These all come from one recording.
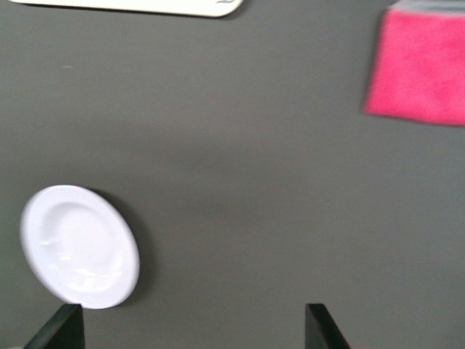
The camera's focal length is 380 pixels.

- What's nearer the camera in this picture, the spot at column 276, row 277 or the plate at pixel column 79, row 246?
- The spot at column 276, row 277.
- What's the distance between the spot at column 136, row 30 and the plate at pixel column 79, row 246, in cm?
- Approximately 36.7 cm.
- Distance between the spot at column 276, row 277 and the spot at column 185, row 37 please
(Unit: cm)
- Approximately 35.3 cm.
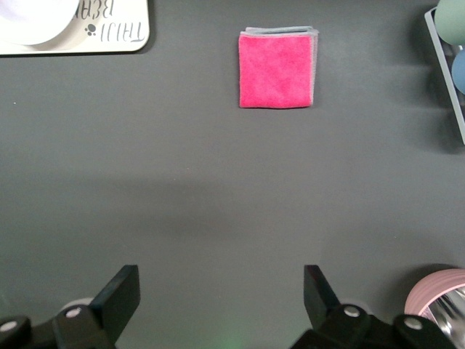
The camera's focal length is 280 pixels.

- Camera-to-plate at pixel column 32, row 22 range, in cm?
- Approximately 48.6 cm.
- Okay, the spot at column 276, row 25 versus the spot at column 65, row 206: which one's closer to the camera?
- The spot at column 276, row 25.
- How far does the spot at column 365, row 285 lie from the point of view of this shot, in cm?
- Approximately 53.2 cm.
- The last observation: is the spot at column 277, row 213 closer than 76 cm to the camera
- Yes.
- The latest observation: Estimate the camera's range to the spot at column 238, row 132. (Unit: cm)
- Approximately 49.3 cm.
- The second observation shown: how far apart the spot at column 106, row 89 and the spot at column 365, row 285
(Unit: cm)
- Approximately 60.2 cm.
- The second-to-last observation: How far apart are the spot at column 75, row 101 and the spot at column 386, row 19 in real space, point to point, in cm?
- Approximately 43.6 cm.
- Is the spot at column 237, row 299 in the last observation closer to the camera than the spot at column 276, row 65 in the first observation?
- No.
